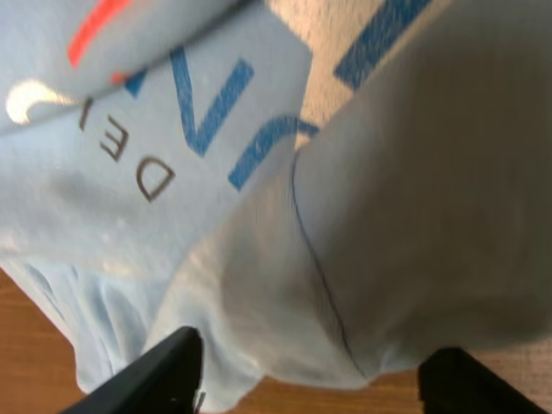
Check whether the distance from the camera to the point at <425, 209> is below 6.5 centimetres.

no

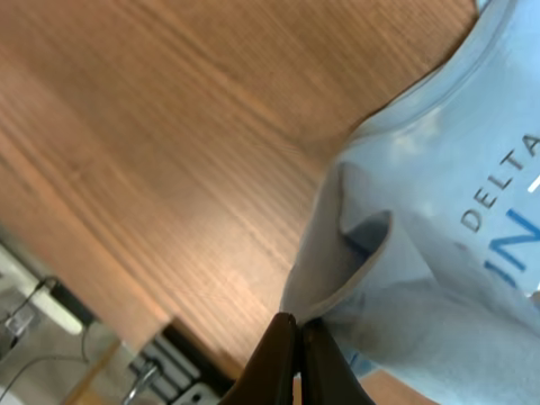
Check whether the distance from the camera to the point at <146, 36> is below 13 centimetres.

no

